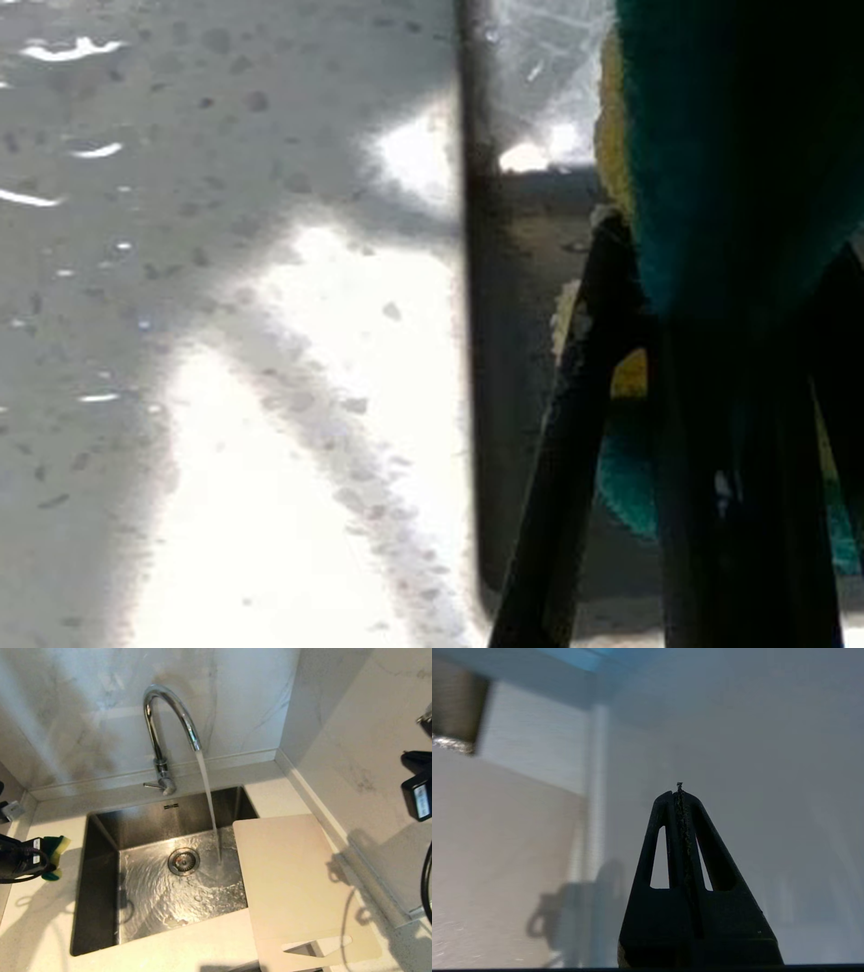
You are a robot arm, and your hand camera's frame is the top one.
Prompt: Which of point 458,378 and point 548,171 is at the front, depth-wise?
Response: Point 458,378.

Prompt: What's the z-distance of point 129,52 from the camera?
Response: 22.7 cm.

Prompt: I need to know if point 395,239 is closer than 20 cm to the camera. (Y/N)
Response: N.

Prompt: distance point 548,171 and point 129,52
Response: 24.5 cm.

Prompt: Find the distance between point 458,378 and point 395,239.
Response: 3.0 cm.

